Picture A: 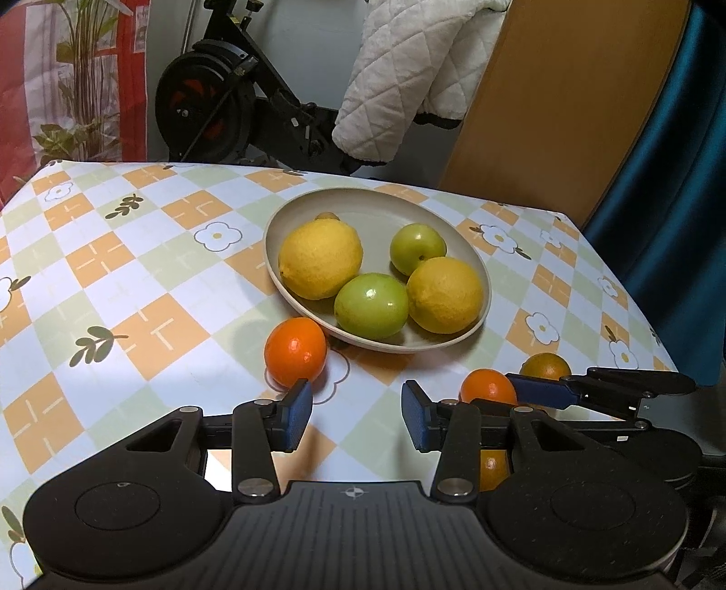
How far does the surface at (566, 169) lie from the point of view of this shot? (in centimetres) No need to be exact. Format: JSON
{"answer_cm": 51}
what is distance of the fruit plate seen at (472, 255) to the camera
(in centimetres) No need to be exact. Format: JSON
{"answer_cm": 31}
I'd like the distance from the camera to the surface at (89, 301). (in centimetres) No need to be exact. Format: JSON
{"answer_cm": 20}
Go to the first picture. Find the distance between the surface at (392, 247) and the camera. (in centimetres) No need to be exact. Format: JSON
{"answer_cm": 27}
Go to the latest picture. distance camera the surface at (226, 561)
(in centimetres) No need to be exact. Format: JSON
{"answer_cm": 4}
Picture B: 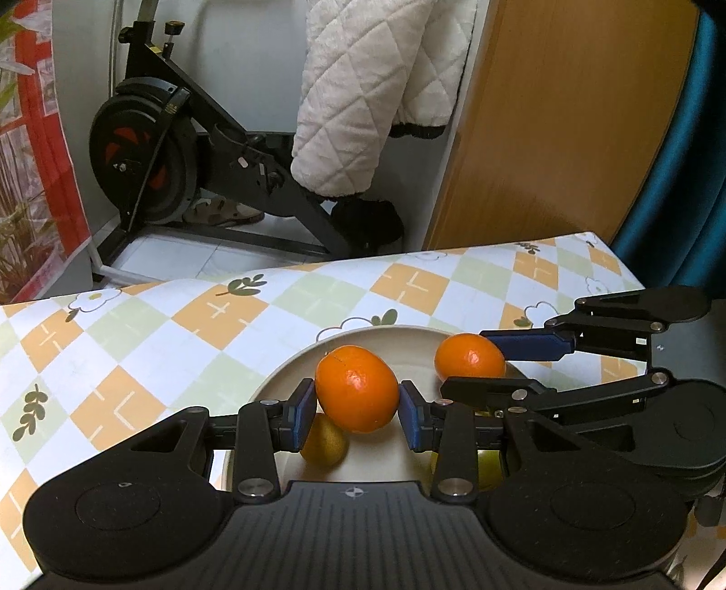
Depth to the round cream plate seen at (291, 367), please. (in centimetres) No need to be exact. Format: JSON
{"answer_cm": 19}
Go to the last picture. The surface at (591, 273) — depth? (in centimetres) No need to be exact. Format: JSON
{"answer_cm": 35}
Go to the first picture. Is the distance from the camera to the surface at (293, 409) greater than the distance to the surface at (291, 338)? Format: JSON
{"answer": false}
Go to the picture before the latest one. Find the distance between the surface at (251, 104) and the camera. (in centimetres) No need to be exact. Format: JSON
{"answer_cm": 92}
